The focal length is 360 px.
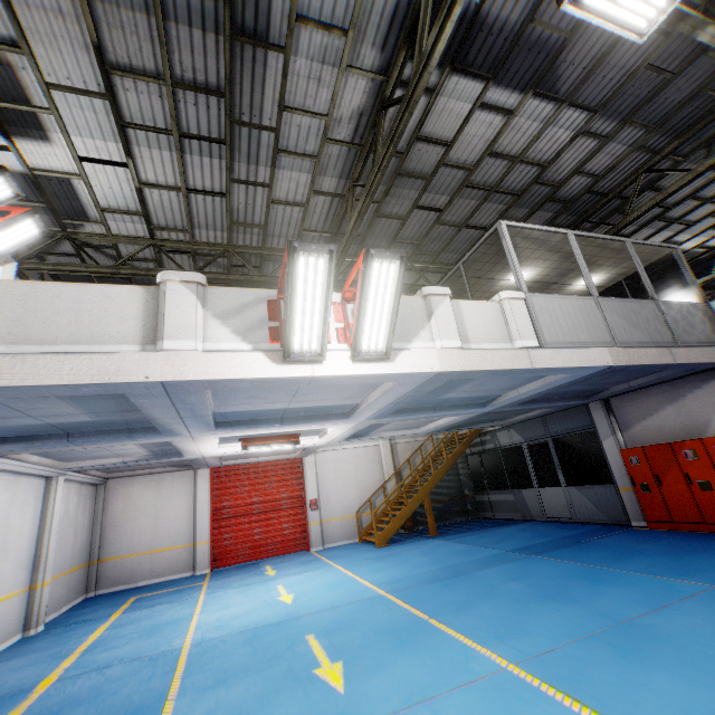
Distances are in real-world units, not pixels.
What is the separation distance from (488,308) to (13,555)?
11699 millimetres

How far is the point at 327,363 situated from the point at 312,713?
4.03 metres

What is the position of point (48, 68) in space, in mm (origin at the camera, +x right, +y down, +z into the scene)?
(-4955, -4632, 5734)

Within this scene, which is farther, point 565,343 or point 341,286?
point 341,286

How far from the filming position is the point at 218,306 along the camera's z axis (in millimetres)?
5020

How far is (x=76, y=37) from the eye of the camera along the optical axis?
541cm

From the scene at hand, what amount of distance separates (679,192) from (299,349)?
1299 cm

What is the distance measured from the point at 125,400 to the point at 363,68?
692 centimetres

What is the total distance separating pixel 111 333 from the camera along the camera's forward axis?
452 cm

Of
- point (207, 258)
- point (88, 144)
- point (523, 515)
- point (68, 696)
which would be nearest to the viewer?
point (68, 696)

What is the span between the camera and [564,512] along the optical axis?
1310 cm

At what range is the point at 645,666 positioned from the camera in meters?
3.90

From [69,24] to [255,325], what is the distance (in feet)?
17.2

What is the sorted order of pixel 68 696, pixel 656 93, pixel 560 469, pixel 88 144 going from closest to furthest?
pixel 68 696 → pixel 88 144 → pixel 656 93 → pixel 560 469

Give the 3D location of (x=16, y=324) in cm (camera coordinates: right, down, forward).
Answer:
(-404, -39, 423)

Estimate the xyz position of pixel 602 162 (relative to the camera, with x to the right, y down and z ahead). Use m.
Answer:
(6.33, -5.04, 9.23)

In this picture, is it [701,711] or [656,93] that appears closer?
[701,711]

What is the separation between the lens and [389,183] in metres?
8.84

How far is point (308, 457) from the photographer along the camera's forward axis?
16.0m

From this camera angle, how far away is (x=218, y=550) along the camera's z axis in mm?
13922

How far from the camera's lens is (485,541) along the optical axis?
11703 mm

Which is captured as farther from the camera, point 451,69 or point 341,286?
point 341,286

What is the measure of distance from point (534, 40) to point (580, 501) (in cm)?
1313
